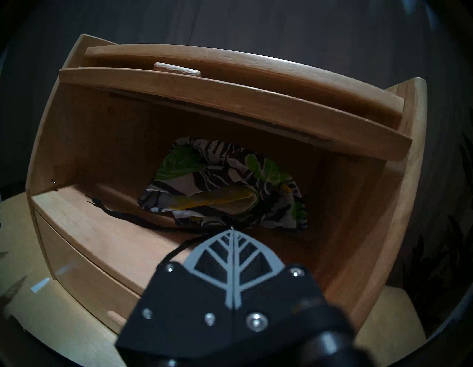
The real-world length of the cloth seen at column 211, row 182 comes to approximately 22.1 cm.
